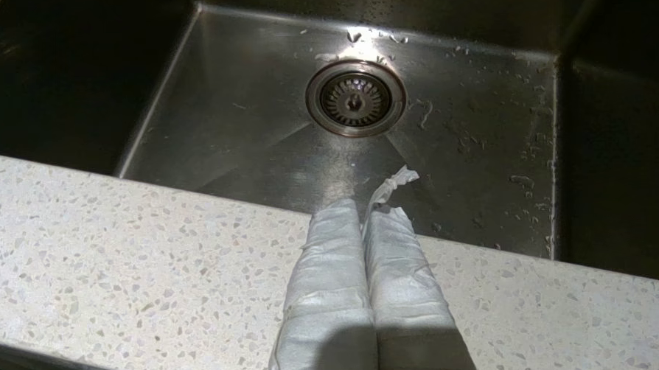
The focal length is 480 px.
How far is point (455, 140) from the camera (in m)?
0.526
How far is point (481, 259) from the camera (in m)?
0.228
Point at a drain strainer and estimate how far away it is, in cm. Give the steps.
Location: (355, 97)
Endpoints: (306, 99), (404, 99)
Apparent size = 404 − 306 = 98 px
Actual size ≈ 11.4 cm
Distance = focal length × actual size ÷ apparent size = 480 × 11.4 ÷ 98 = 55.8 cm
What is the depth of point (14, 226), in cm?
24.4
